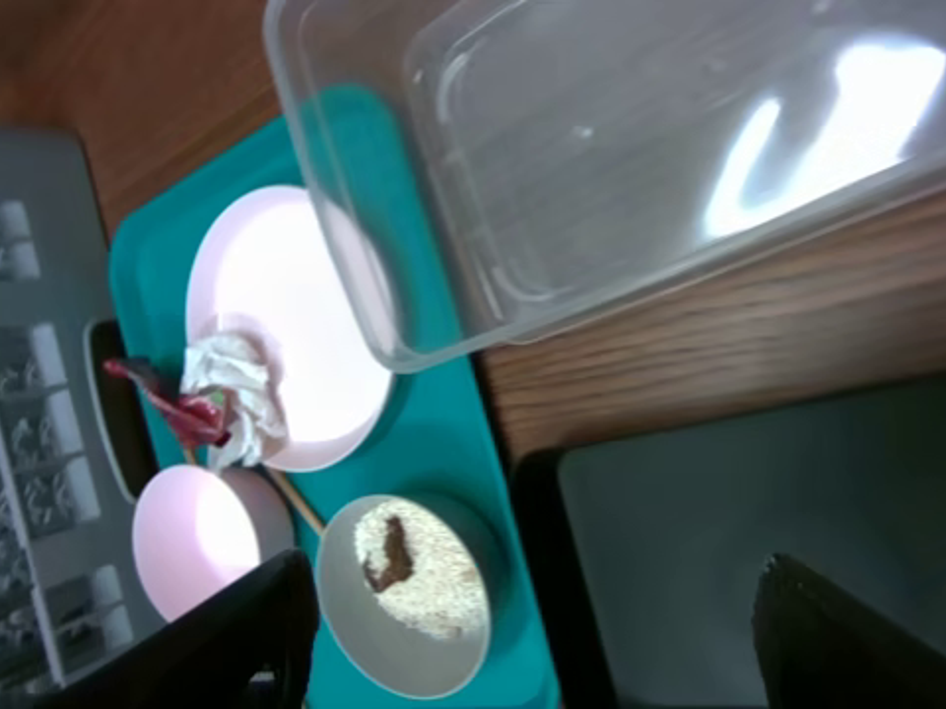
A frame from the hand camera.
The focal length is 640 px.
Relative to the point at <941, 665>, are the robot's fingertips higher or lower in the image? Higher.
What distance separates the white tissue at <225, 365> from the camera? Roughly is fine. Approx. 43 cm.
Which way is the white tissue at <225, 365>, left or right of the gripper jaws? Left.
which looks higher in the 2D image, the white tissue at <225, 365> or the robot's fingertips The white tissue at <225, 365>.
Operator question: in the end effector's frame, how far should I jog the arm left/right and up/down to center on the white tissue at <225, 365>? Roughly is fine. Left 21 cm; down 12 cm.
